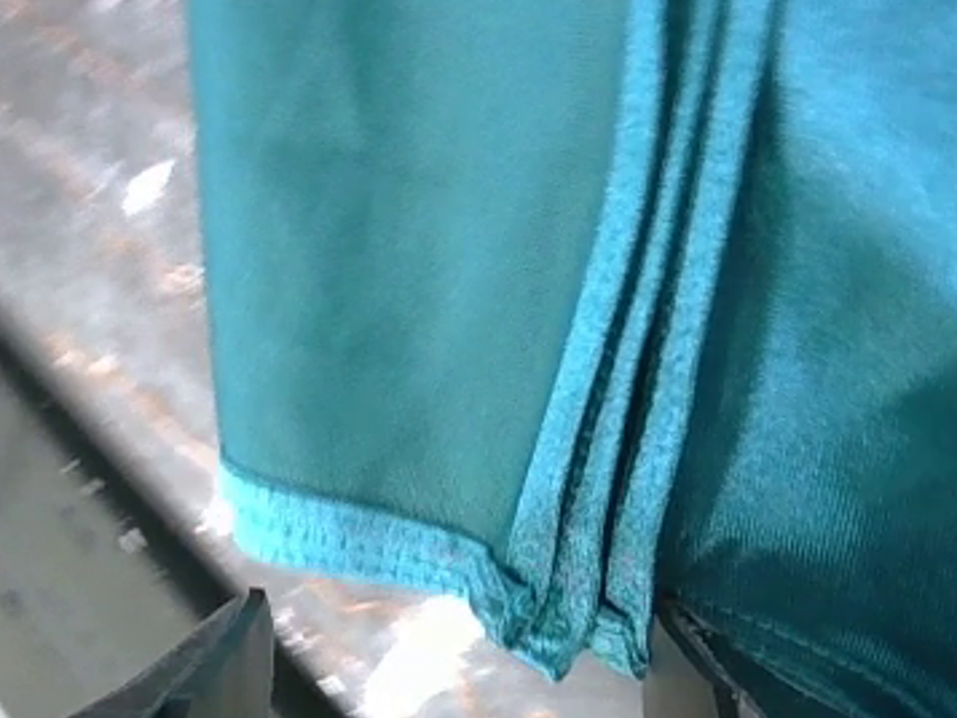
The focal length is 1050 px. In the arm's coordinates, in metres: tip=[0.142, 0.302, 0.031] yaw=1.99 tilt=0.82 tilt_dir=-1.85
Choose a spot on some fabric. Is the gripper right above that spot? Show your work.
Fabric: at (792, 234)
Spot straight below the gripper: (507, 595)
Offset right in the picture ~ 0.036 m
Offset up in the picture ~ 0.055 m
Picture right, in the arm's axes = (cos(yaw), sin(yaw)) = (cos(1.99), sin(1.99)) = (-0.407, 0.913)
Picture up, in the arm's axes = (-sin(yaw), cos(yaw)) = (-0.913, -0.407)
Move = offset right * picture right + offset up * picture up = 0.036 * (-0.407, 0.913) + 0.055 * (-0.913, -0.407) = (-0.065, 0.010) m
Target = tip + move = (0.142, 0.302) + (-0.065, 0.010) = (0.077, 0.312) m
Length of the move = sqrt((-0.065)**2 + 0.010**2) = 0.066 m
Lined up (within 0.02 m)? 0.066 >= 0.02, so no
